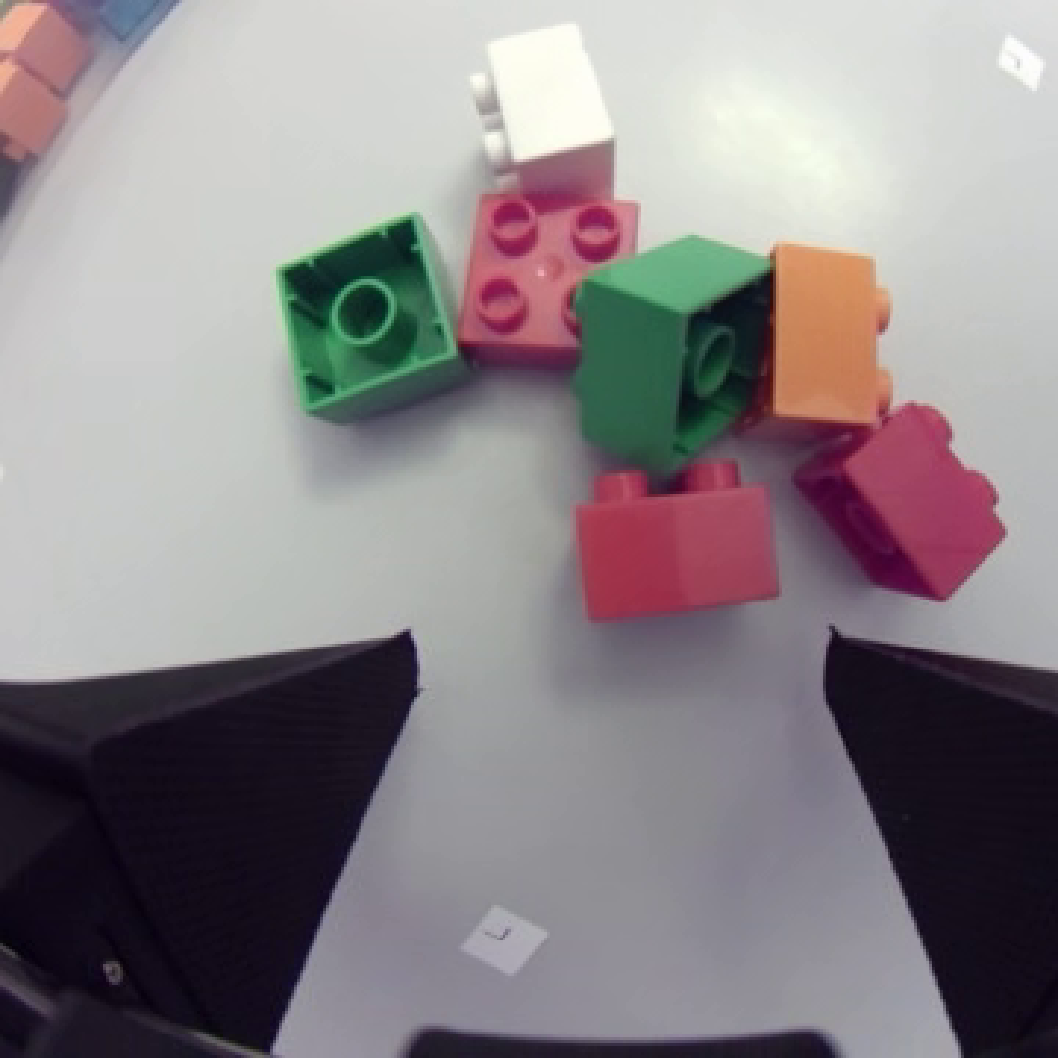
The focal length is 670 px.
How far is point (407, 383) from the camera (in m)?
0.12
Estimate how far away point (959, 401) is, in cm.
14.0
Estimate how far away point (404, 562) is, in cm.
13.6
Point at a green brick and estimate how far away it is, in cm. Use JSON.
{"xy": [677, 304], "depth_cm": 9.5}
